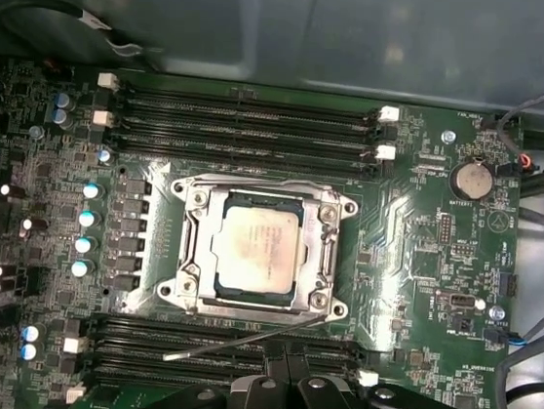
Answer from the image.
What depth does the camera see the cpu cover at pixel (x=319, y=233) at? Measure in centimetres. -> 20.6
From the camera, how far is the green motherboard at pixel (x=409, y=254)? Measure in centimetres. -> 21.5
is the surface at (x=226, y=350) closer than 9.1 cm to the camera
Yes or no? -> No
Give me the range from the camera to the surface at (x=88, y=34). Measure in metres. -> 0.184
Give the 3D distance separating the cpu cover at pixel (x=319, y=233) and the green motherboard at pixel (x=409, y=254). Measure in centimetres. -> 5.3
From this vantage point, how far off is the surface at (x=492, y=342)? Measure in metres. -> 0.210
